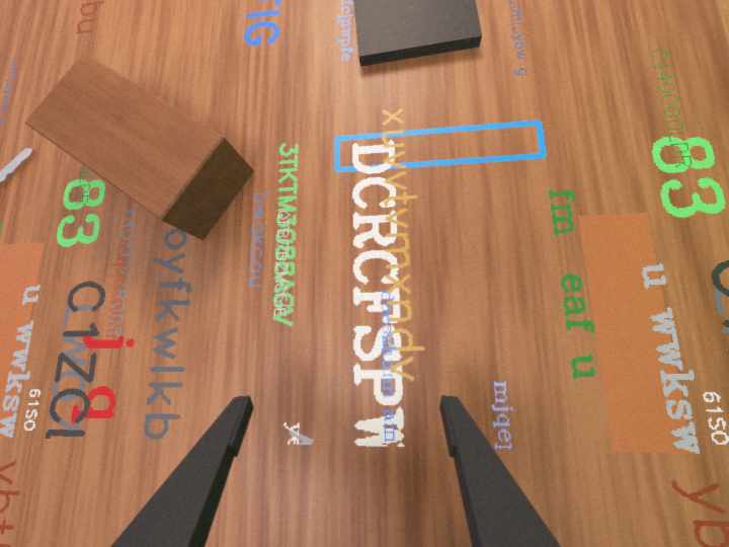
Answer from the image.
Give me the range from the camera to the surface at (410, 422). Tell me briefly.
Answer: The camera is 16.3 cm from the surface at (410, 422).
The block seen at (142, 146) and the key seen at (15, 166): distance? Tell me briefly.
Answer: Somewhere around 12.9 cm.
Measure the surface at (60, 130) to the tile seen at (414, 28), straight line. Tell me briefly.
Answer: Around 21.0 cm.
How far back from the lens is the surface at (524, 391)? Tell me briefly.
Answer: The camera is 16.0 cm from the surface at (524, 391).
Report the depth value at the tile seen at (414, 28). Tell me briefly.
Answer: Around 19.8 cm.
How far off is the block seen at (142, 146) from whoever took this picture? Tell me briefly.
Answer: About 16.8 cm from the camera.
